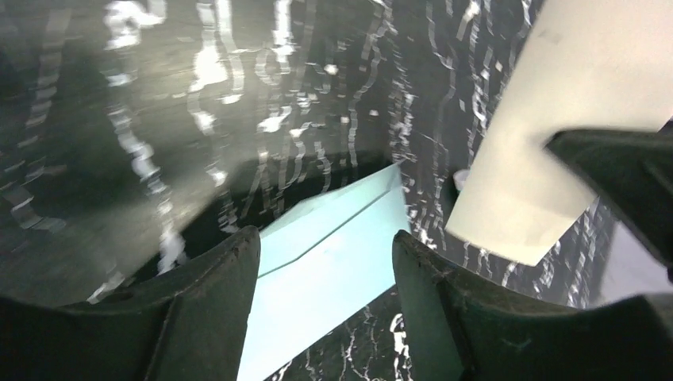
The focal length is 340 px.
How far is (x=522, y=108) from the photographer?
16.4cm

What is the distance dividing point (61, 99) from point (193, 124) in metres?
0.060

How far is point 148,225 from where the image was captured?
19.4cm

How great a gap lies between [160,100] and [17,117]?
61 millimetres

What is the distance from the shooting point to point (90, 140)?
170 millimetres

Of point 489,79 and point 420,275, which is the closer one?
point 420,275

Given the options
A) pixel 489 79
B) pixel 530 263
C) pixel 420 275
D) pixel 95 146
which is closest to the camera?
pixel 420 275

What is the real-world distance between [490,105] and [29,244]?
0.363m

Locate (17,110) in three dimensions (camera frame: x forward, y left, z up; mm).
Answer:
(153, 141, 37)

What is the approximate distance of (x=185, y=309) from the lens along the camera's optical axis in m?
0.074

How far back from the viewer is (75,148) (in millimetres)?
167

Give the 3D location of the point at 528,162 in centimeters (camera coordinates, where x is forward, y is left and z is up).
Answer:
(18.0, -10.4, 1.7)

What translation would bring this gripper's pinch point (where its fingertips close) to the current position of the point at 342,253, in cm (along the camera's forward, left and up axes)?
(12.7, -1.2, -3.0)

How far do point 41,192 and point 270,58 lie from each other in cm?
13.9

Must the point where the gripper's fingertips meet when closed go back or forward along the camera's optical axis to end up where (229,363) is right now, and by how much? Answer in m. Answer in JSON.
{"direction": "back", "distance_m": 0.042}

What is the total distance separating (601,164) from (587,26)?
0.211ft

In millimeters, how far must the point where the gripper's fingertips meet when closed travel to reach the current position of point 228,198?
92

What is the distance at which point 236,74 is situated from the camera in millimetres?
199

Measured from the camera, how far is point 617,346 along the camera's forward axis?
38 mm

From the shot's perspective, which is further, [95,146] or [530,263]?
[530,263]

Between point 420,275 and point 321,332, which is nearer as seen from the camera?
point 420,275

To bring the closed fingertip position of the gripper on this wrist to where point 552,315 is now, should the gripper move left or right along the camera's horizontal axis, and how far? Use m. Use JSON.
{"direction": "right", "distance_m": 0.031}

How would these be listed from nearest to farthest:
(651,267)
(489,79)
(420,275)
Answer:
1. (420,275)
2. (489,79)
3. (651,267)

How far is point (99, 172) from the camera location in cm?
17.5

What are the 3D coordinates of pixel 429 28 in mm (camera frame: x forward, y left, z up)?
(267, -78, 129)

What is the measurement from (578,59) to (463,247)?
10.28 inches

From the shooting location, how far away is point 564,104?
15.3cm
